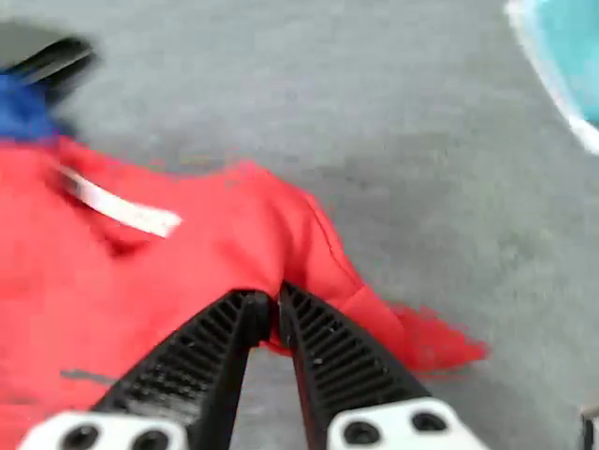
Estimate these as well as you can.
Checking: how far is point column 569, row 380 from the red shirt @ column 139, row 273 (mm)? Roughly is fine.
248
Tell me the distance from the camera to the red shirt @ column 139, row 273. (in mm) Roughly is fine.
212
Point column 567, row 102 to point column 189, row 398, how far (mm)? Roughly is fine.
316
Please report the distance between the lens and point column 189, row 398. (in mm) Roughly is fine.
82
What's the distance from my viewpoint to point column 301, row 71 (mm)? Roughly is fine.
324
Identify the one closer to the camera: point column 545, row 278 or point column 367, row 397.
point column 367, row 397
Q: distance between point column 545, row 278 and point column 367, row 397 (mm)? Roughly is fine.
231
